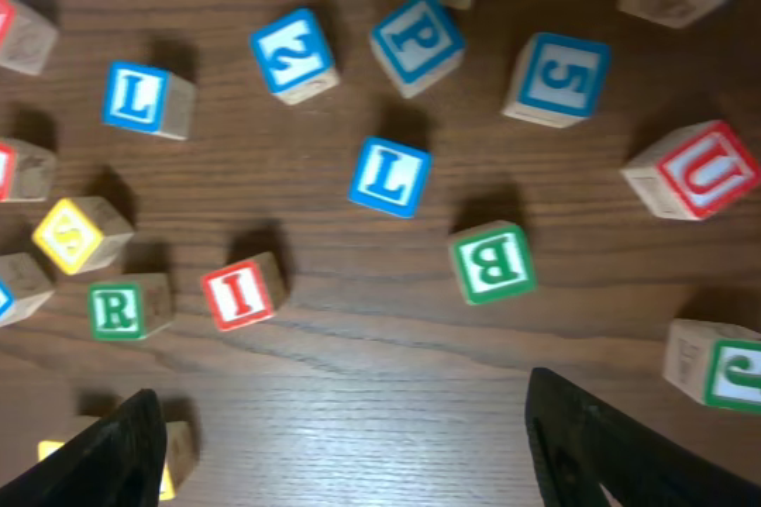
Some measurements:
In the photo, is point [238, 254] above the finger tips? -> Yes.
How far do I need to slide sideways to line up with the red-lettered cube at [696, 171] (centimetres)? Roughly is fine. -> From here, 15 centimetres right.
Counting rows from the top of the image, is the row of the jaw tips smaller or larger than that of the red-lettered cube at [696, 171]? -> The row number is larger for the jaw tips.
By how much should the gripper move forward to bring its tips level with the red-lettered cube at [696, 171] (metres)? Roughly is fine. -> 0.11 metres along the approach axis.
